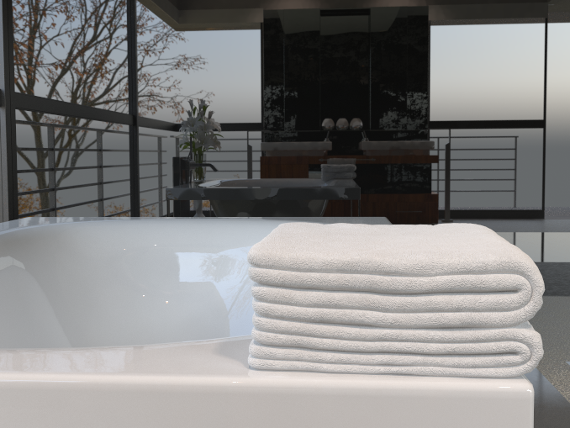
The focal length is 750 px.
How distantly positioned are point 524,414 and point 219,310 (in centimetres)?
179

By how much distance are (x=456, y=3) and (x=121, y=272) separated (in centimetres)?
226

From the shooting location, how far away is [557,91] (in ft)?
12.3

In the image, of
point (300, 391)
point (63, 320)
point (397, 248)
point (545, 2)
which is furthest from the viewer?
point (545, 2)

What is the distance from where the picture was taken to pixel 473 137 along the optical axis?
3.79 metres

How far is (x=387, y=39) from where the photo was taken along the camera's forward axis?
12.4 feet

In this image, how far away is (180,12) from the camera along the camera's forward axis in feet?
12.6

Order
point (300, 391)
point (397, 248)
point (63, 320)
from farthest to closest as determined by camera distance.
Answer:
1. point (63, 320)
2. point (397, 248)
3. point (300, 391)

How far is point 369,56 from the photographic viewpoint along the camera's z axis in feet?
12.4

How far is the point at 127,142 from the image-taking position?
3899 millimetres

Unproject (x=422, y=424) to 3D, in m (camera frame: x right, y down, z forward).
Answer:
(0.14, 0.21, 0.75)

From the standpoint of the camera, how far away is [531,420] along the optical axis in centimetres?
74

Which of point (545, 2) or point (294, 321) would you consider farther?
point (545, 2)

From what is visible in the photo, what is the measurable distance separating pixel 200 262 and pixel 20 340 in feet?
2.25

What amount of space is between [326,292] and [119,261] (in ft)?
5.99

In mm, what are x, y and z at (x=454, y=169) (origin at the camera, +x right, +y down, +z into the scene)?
(860, -227, 3808)

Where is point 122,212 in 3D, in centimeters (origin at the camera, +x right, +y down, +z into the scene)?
(-86, -1, 393)

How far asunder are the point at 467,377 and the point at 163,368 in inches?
12.4

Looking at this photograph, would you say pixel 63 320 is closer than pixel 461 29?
Yes

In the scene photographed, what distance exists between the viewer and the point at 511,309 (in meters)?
0.75

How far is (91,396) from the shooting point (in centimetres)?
76

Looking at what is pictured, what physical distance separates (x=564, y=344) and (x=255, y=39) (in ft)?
6.79

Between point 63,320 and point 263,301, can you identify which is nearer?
point 263,301
